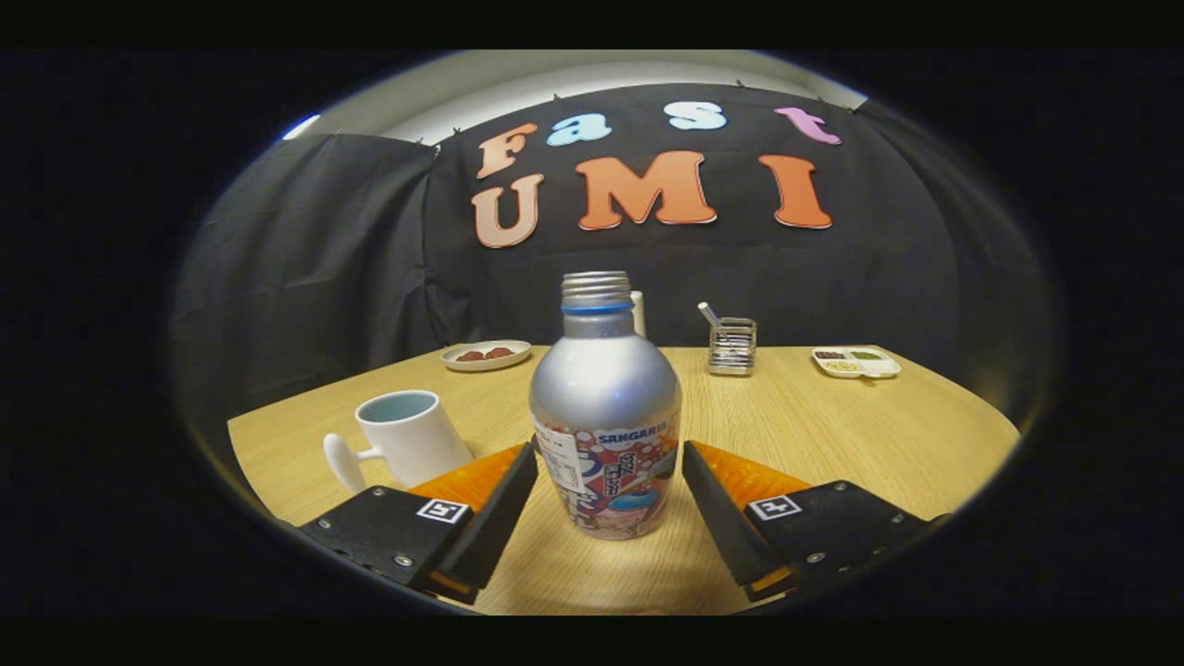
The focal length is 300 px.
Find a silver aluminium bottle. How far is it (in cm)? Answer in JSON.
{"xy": [606, 416], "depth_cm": 11.6}
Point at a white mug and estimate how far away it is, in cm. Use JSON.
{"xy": [407, 444], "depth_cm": 18.1}
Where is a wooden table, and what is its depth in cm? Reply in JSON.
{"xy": [832, 425], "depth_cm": 25.9}
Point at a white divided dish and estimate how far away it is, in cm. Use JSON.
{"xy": [856, 362], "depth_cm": 40.8}
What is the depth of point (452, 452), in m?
0.22
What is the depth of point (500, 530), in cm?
8.9
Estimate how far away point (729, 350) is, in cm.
47.7
